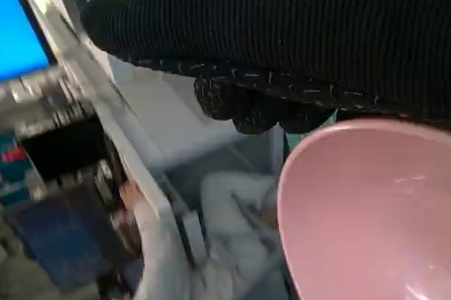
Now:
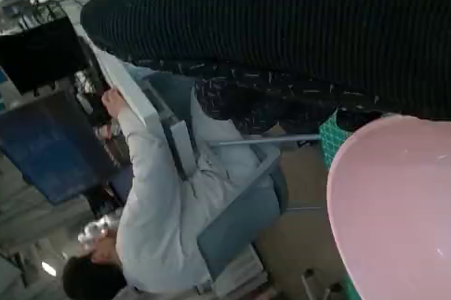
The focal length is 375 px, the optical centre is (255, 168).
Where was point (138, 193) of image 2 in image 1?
[147, 286]
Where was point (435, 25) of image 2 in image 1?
on the gripper
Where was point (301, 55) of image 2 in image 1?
on the gripper
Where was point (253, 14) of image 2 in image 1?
on the gripper
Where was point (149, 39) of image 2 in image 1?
on the gripper
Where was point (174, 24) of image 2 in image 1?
on the gripper
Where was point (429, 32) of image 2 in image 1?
on the gripper
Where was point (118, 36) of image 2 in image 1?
on the gripper
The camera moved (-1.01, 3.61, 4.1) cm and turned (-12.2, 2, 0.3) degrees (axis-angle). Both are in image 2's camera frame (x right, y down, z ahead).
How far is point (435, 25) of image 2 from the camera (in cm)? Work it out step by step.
Match in image 1: it moves with the camera, so can't triangulate
Depth by eye ~ 5.2 cm
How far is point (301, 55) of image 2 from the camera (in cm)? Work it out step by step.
Match in image 1: it moves with the camera, so can't triangulate
Depth by eye ~ 6.5 cm
